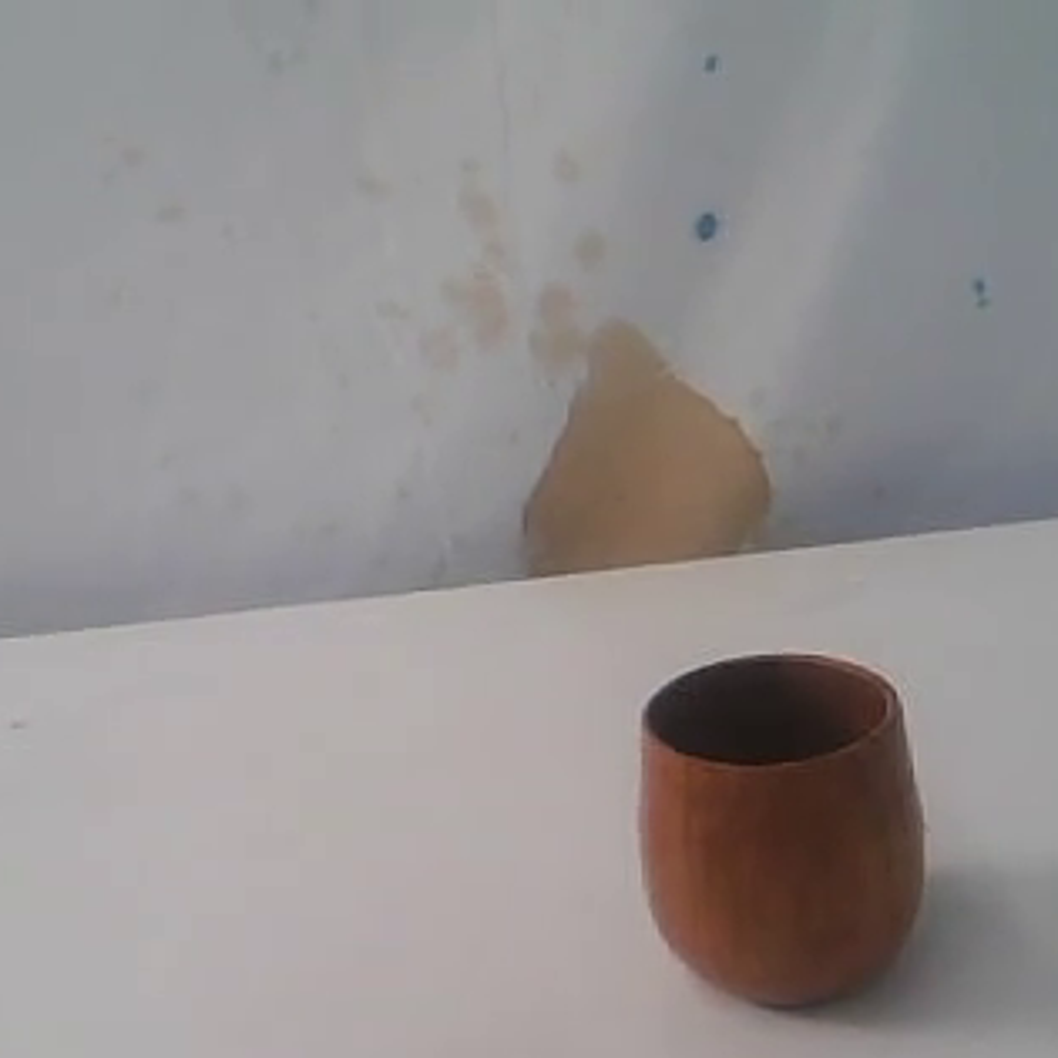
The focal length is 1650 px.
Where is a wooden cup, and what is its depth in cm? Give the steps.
Position in the image: (784, 827)
Edges: (780, 656), (780, 1005)
Apparent size = 1005 − 656 = 349 px
Actual size ≈ 9.4 cm
Distance from the camera = focal length × actual size ÷ apparent size = 1650 × 9.4 ÷ 349 = 44.4 cm
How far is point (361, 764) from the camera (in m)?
0.600
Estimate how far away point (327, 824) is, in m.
0.564
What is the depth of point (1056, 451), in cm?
73.3
